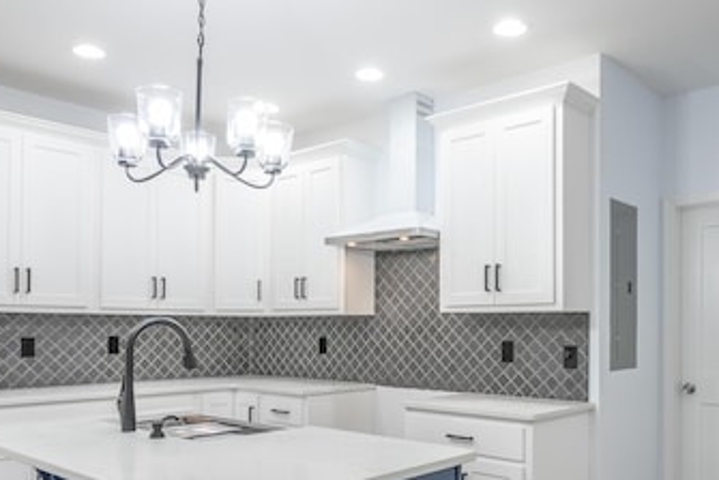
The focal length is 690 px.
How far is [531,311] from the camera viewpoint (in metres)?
3.63

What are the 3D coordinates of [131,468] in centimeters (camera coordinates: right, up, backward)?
(-64, -65, -192)

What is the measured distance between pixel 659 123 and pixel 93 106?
3.61 metres

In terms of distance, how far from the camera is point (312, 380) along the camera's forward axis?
5.04 meters

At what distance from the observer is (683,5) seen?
3.15 meters

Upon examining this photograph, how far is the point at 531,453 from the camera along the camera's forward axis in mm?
3098

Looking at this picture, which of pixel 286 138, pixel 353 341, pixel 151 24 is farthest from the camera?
pixel 353 341

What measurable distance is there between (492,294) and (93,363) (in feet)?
8.80

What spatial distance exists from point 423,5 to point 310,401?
94.3 inches

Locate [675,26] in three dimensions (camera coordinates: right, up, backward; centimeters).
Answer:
(149, 99, -335)

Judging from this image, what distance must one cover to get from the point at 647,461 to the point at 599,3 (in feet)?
8.42

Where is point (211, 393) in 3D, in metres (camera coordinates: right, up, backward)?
(-0.99, -1.03, -4.57)

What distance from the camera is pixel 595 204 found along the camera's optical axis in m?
3.66

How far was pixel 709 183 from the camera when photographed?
4.08 metres

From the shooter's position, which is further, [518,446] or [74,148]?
[74,148]

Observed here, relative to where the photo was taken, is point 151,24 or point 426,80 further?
point 426,80

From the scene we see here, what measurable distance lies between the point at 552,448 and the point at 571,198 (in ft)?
4.11

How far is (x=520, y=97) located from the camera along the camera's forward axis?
141 inches

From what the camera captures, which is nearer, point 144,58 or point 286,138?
point 286,138

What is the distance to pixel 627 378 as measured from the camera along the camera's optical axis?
12.4ft

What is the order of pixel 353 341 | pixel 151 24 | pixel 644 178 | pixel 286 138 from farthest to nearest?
pixel 353 341 → pixel 644 178 → pixel 151 24 → pixel 286 138

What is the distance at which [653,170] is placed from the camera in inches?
166

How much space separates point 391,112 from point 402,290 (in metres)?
1.14
